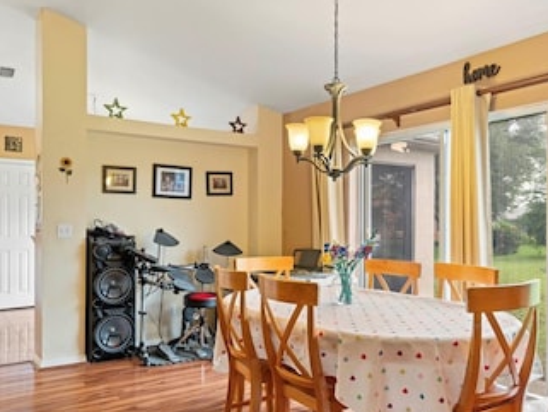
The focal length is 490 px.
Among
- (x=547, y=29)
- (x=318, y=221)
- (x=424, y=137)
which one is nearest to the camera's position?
(x=547, y=29)

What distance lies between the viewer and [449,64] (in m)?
3.72

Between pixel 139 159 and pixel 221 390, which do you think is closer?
pixel 221 390

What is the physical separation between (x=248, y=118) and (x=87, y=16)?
2001 mm

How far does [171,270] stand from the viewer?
4.55 m

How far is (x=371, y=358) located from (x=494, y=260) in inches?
75.3

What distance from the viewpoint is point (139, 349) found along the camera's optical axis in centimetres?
445

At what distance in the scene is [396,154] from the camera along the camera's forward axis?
440 centimetres

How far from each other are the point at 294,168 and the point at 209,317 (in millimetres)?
1844

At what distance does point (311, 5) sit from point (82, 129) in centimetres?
218

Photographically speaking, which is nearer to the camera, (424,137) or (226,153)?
(424,137)

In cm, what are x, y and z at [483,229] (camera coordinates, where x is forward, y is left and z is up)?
(328, -145, -17)

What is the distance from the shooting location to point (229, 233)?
18.2ft

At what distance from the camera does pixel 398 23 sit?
3468 mm

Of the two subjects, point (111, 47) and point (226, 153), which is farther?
point (226, 153)

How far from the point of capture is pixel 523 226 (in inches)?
128

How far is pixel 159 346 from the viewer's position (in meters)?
4.65

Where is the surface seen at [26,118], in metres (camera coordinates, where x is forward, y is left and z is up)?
(6.47, 3.16, 1.11)

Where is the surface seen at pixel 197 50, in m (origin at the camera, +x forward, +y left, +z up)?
(4.44, 0.67, 1.38)

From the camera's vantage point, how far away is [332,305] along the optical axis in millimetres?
2615

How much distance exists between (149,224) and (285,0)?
267 cm

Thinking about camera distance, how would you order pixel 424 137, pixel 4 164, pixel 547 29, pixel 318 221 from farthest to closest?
1. pixel 4 164
2. pixel 318 221
3. pixel 424 137
4. pixel 547 29

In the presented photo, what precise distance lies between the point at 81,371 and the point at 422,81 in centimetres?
363
